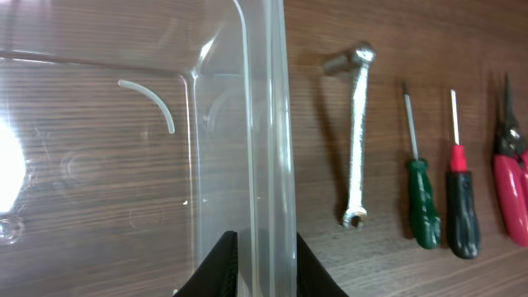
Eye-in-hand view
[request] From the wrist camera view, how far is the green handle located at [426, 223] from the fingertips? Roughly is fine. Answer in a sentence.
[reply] The green handle located at [426, 223] lies roughly 17 cm from the fingertips.
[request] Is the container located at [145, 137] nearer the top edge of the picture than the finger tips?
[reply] Yes.
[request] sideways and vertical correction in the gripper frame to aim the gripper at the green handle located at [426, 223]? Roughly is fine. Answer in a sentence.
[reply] To center the green handle located at [426, 223] on the tool axis, the gripper moves 13 cm right and 7 cm down.
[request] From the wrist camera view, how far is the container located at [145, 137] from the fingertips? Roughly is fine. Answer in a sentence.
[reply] The container located at [145, 137] lies roughly 9 cm from the fingertips.
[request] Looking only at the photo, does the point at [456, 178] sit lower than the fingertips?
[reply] No.
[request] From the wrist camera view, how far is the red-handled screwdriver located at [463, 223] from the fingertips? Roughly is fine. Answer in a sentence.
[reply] The red-handled screwdriver located at [463, 223] lies roughly 21 cm from the fingertips.
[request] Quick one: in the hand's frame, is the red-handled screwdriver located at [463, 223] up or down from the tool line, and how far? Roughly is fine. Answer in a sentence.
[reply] The up/down move of the end effector in its own frame that lines it up with the red-handled screwdriver located at [463, 223] is 8 cm down.
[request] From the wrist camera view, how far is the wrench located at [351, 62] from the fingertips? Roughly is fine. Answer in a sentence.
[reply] The wrench located at [351, 62] lies roughly 13 cm from the fingertips.
